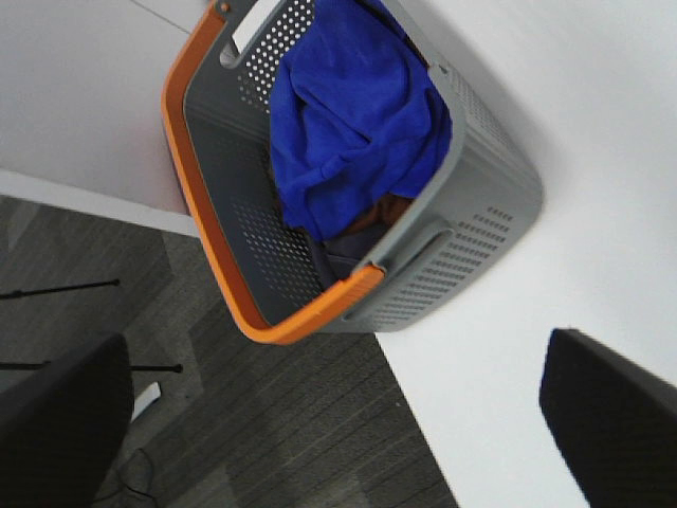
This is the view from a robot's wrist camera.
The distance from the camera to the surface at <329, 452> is 59.3 inches.
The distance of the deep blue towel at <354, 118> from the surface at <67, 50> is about 12.8 inches.
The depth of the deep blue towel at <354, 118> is 22.6 inches.
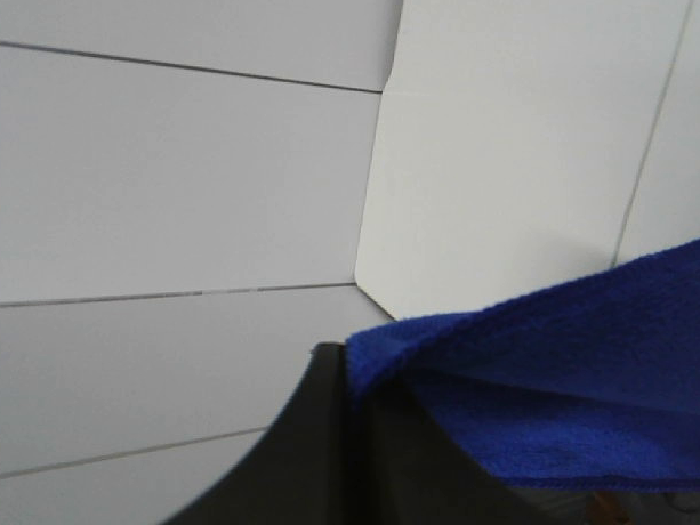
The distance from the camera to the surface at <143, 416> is 35.2 inches.
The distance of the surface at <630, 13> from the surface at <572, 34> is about 3.1 inches.
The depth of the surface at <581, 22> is 26.3 inches.
